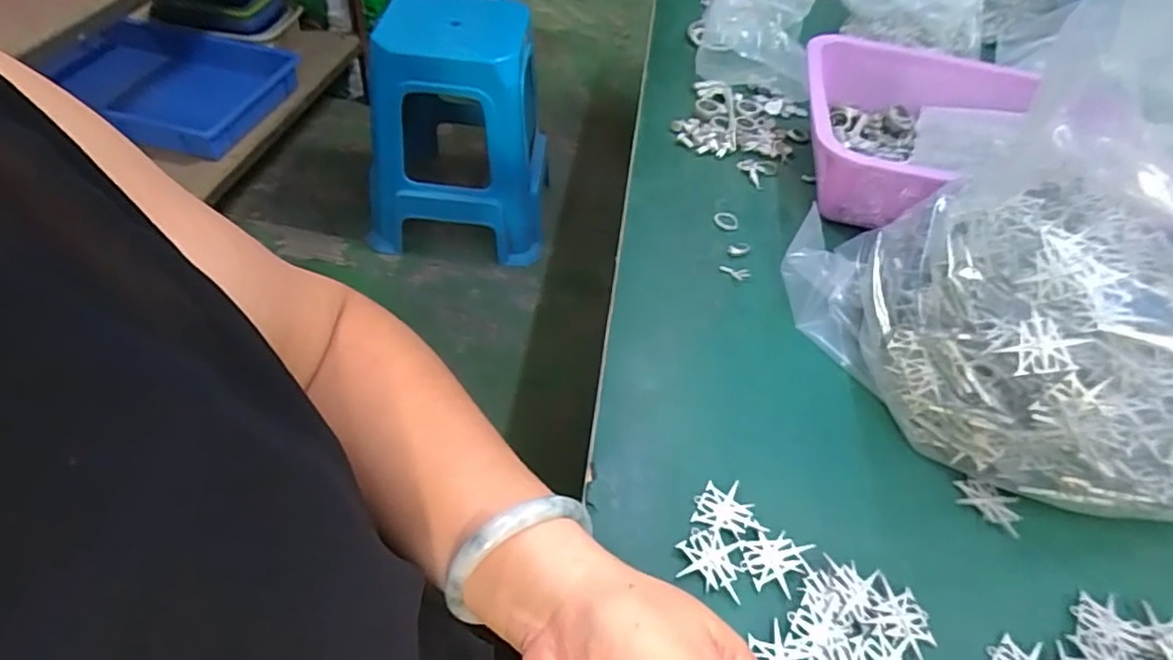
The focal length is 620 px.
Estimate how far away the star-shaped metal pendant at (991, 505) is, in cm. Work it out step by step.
Endpoints: (954, 480), (1020, 520)
Real span ≈ 4.6 cm
Span in pixels = sqrt((1020 - 954)^2 + (520 - 480)^2) = 77 px
Depth = focal length * real span / span in pixels = 620 * 4.6 / 77 = 37.0 cm
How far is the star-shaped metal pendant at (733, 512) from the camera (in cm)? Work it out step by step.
Endpoints: (689, 521), (759, 521)
Real span ≈ 3.9 cm
Span in pixels = 759 - 689 = 70 px
Depth = focal length * real span / span in pixels = 620 * 3.9 / 70 = 34.5 cm
